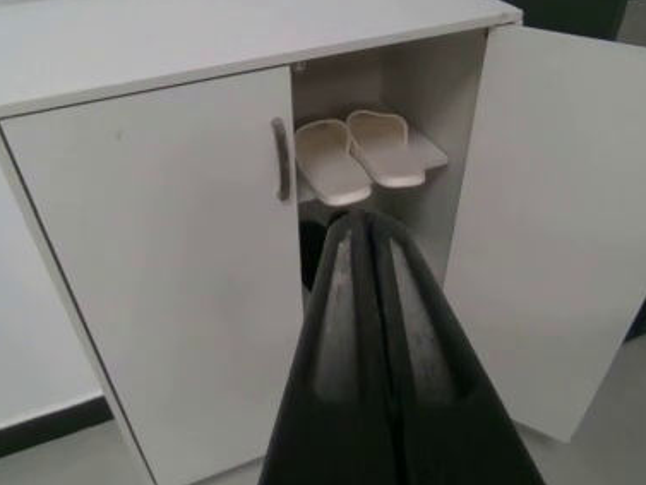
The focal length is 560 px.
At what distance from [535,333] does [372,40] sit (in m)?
0.438

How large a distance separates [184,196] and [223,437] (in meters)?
0.375

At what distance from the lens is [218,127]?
45.4cm

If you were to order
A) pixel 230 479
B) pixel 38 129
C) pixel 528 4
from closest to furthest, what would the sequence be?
pixel 38 129 < pixel 528 4 < pixel 230 479

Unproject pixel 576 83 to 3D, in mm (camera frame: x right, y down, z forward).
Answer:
(230, -145, 513)

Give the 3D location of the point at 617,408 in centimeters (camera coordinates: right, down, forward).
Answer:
(53.5, 30.2, 101.5)

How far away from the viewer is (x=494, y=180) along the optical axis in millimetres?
618

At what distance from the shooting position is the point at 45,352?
0.849m

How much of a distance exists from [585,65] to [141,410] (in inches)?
22.05

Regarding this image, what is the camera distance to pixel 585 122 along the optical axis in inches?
20.88

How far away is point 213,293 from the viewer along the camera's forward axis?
0.557m

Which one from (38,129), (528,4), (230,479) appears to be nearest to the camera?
(38,129)

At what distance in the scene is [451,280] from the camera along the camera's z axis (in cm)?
73.1

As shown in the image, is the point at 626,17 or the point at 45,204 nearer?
the point at 45,204

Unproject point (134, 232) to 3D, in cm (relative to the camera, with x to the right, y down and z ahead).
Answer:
(-15.9, -0.9, 47.4)

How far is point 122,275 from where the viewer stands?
0.495m

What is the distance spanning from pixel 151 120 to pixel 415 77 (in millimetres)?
386

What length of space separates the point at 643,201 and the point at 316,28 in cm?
35.3

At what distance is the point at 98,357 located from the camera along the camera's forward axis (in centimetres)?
53.6

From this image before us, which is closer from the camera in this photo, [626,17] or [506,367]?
[626,17]

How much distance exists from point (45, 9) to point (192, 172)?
0.246 metres

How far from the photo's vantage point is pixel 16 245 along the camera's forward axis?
727 millimetres

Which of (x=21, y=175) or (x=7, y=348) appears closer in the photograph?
(x=21, y=175)
